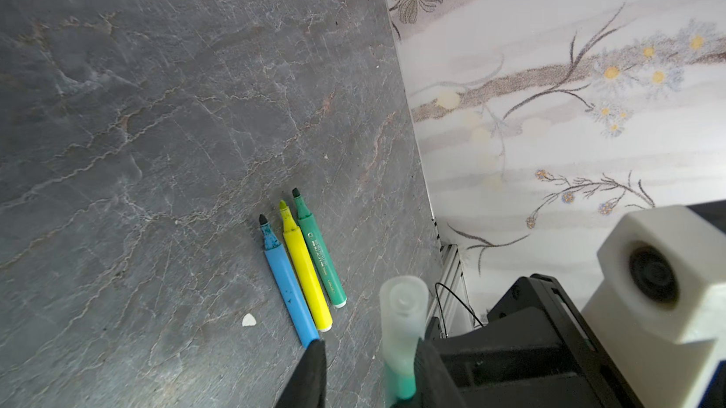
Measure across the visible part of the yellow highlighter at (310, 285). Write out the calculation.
Actual size ≈ 11.9 cm
Edge pixels: (281, 201), (326, 331)
Apparent size = √((326 − 281)² + (331 − 201)²) = 138 px
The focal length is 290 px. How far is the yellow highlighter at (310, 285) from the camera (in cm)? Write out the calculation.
Distance from the camera = focal length × actual size / apparent size = 290 × 11.9 / 138 = 25.0 cm
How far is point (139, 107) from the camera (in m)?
0.173
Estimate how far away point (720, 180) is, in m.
0.466
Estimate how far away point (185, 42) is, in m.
0.200
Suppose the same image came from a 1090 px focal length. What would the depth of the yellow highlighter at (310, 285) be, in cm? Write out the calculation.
Distance from the camera = focal length × actual size / apparent size = 1090 × 11.9 / 138 = 94.0 cm
